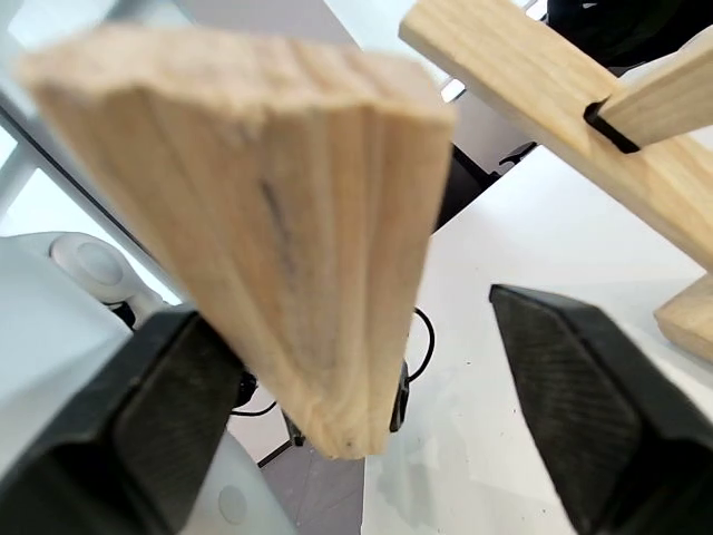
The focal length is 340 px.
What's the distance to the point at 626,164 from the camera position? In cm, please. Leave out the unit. 15.1
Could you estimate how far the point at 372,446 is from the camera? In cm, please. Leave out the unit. 13.6
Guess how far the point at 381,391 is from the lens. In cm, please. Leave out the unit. 10.3
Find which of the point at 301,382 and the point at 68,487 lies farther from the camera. point at 301,382
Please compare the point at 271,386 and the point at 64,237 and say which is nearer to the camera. point at 271,386
